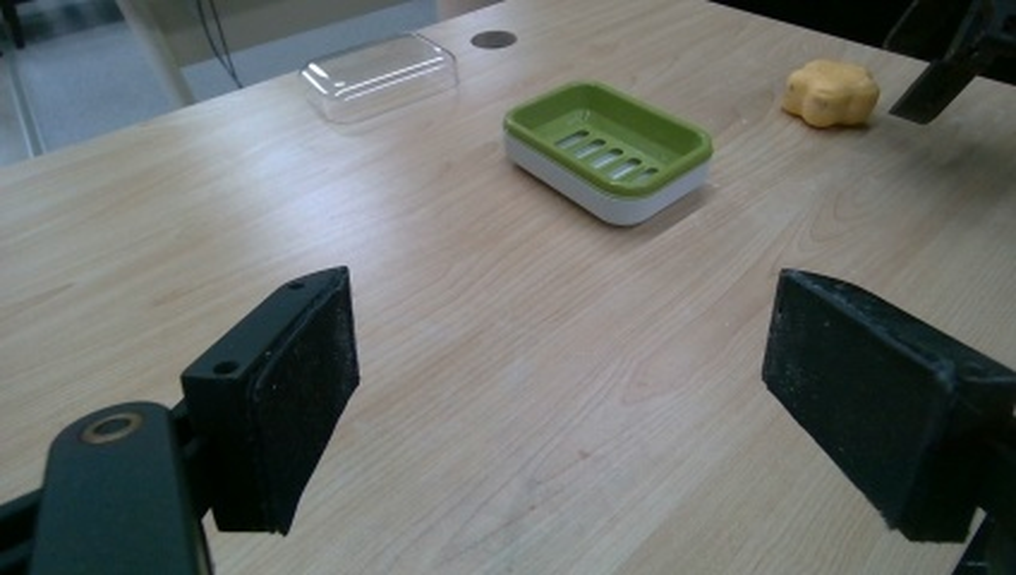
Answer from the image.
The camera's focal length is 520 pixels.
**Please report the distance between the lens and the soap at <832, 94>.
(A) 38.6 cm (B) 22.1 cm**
A

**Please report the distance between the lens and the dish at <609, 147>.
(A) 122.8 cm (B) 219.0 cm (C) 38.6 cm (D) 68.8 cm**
C

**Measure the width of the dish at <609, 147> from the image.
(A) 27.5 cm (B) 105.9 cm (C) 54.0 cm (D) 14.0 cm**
D

